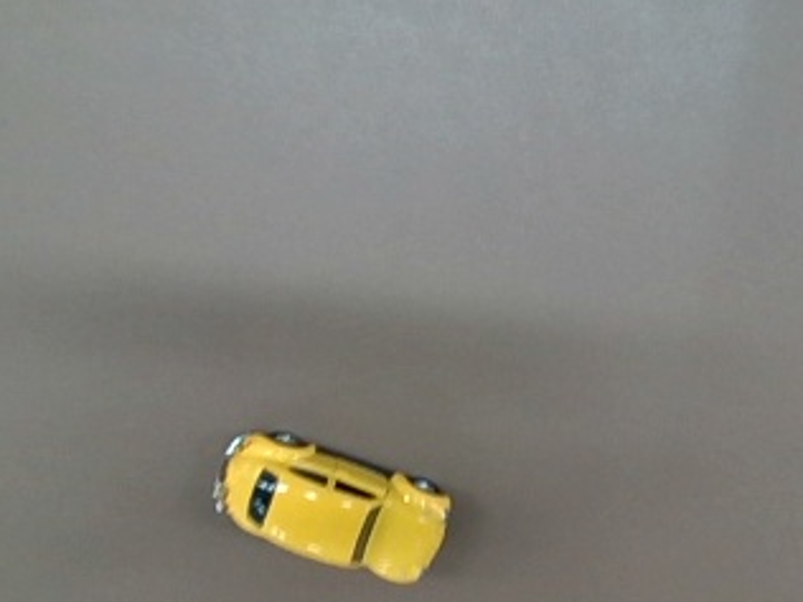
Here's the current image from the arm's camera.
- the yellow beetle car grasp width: 0.048m
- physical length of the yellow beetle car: 0.107m
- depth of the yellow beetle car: 0.442m
